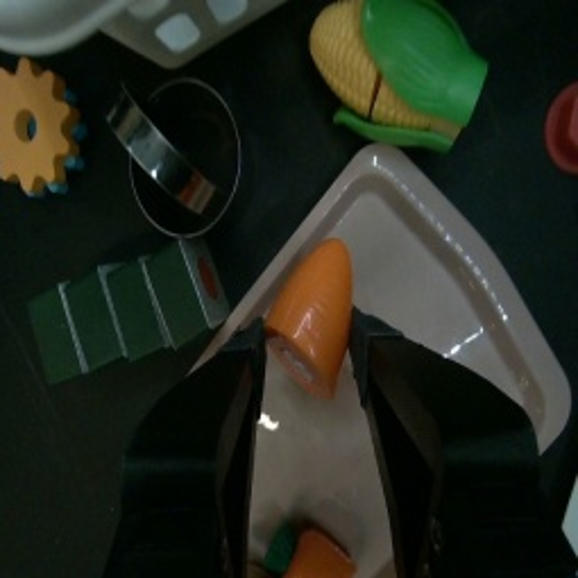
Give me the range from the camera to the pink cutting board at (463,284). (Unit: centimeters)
18

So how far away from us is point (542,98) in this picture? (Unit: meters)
0.17

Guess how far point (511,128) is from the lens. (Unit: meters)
0.18

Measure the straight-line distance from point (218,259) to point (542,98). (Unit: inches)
7

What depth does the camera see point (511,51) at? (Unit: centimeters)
17

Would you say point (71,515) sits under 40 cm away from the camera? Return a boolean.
True

